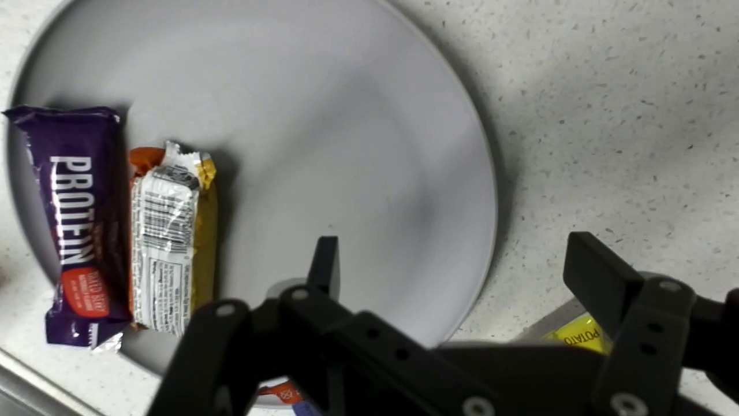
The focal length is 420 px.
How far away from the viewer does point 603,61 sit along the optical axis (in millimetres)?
204

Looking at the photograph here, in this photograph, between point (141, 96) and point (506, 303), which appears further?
point (506, 303)

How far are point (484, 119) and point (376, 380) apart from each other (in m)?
0.166

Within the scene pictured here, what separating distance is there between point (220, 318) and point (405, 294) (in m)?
0.165

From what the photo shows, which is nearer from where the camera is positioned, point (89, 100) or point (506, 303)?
point (89, 100)

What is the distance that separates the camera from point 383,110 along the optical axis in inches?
8.48

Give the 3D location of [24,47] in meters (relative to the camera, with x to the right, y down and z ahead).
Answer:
(-0.180, -0.081, 0.218)

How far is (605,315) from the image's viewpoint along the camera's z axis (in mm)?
132

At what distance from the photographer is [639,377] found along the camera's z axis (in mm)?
74

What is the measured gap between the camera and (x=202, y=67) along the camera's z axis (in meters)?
0.214

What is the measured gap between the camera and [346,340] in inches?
3.49

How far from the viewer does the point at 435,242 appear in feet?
0.785

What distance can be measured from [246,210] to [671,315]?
204 millimetres

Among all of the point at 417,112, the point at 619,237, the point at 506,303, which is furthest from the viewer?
the point at 506,303

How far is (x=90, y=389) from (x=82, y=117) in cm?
21.0

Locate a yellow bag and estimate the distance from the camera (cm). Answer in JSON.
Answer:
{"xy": [580, 333], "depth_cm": 23.3}

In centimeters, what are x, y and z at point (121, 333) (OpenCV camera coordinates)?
(-15.4, 8.0, 25.7)

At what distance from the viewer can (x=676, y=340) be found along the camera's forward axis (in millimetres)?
85
